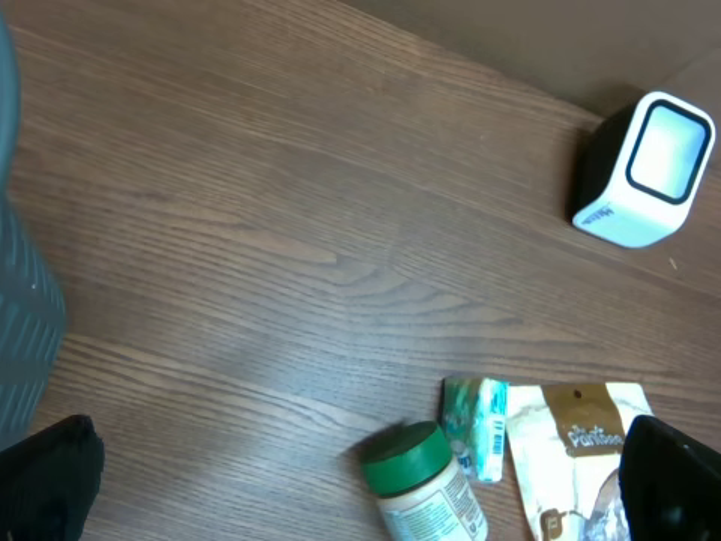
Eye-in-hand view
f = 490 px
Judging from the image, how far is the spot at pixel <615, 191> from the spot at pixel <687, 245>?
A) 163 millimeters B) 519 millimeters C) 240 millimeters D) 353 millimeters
A) 163 millimeters
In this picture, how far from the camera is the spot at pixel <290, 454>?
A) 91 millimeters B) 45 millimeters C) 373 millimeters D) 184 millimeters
C) 373 millimeters
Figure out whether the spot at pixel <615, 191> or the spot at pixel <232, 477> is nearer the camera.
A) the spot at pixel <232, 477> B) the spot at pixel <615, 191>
A) the spot at pixel <232, 477>
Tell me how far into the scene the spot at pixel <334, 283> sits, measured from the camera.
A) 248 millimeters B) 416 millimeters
B) 416 millimeters
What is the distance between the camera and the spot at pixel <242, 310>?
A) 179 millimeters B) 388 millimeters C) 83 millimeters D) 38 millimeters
B) 388 millimeters
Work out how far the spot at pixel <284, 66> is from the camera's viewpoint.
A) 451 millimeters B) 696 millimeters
A) 451 millimeters
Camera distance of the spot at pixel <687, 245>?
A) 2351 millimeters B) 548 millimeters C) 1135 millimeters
B) 548 millimeters
